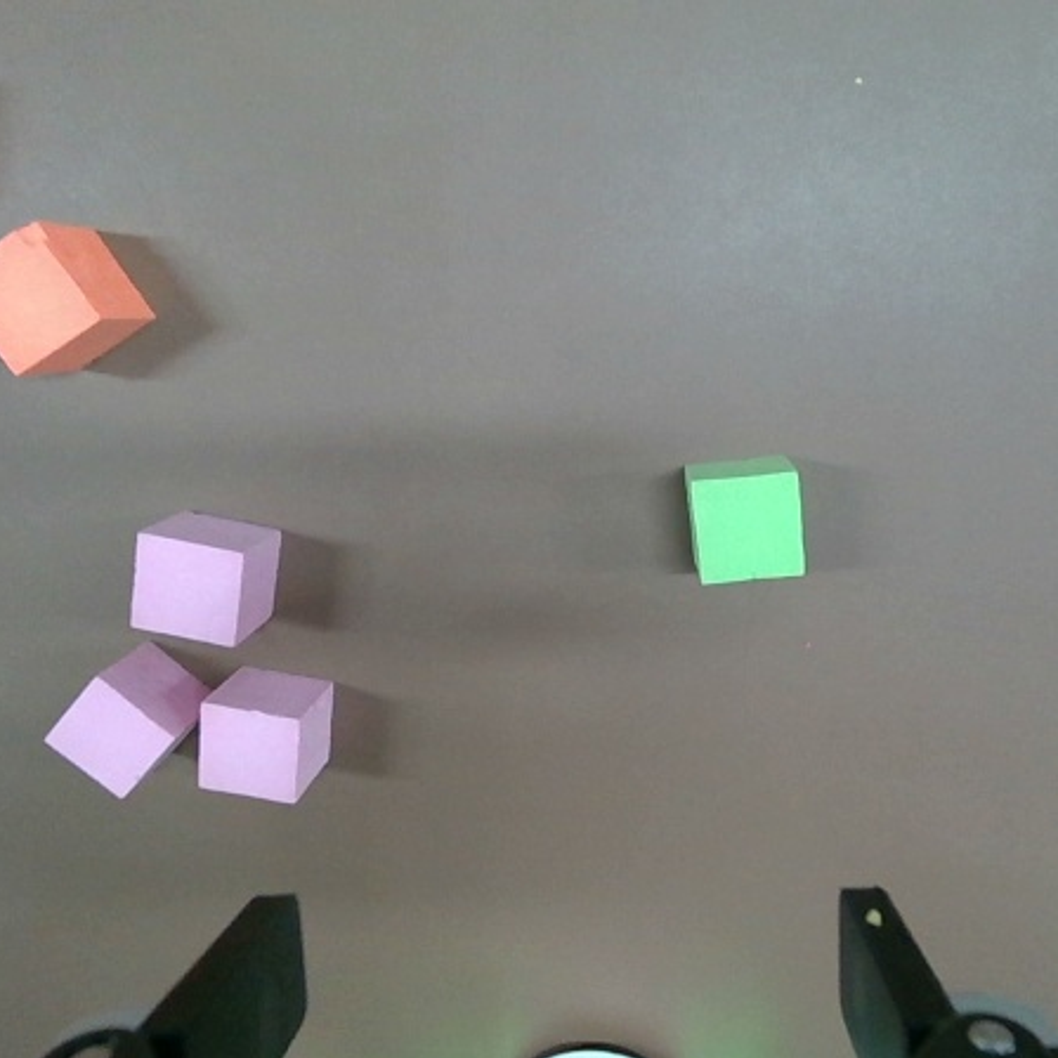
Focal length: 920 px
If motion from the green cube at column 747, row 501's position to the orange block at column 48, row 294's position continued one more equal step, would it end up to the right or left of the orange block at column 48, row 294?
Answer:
left
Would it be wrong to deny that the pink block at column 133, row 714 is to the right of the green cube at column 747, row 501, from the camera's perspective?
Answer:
no
